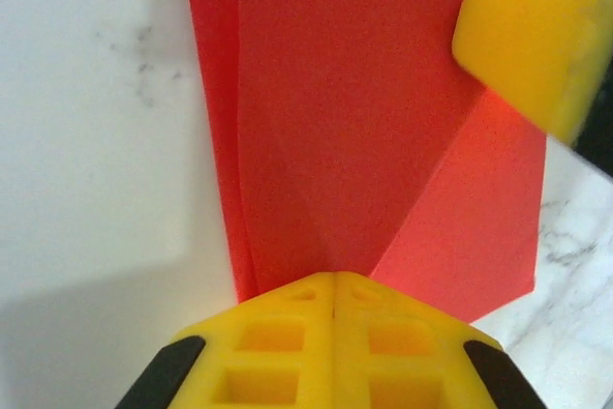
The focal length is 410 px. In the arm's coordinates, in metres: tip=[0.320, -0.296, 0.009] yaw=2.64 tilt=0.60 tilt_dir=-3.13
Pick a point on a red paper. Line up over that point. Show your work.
Red paper: at (368, 161)
Where the gripper would land: (333, 296)
Gap right in the image: about 0.009 m
Gap up in the image: about 0.032 m
Image right, in the arm's axes = (cos(yaw), sin(yaw)) = (cos(2.64), sin(2.64)) = (-0.877, 0.481)
Image up, in the arm's axes = (-sin(yaw), cos(yaw)) = (-0.481, -0.877)
Move = gap right * image right + gap up * image up = 0.009 * (-0.877, 0.481) + 0.032 * (-0.481, -0.877) = (-0.023, -0.024) m
Goal = tip + move = (0.320, -0.296) + (-0.023, -0.024) = (0.297, -0.320) m
Length of the move = sqrt((-0.023)^2 + (-0.024)^2) = 0.033 m
Already lined up (within 0.02 m)? 0.033 >= 0.02, so no
